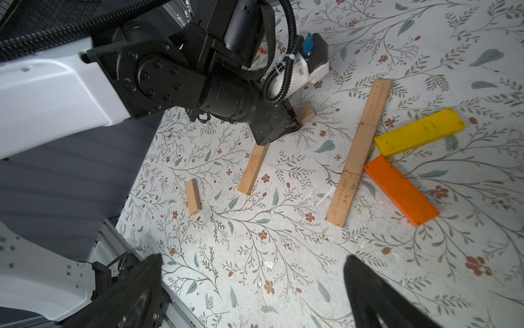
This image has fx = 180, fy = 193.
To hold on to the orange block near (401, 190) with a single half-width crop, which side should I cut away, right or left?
Left.
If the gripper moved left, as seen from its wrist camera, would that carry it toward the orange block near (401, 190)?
No.
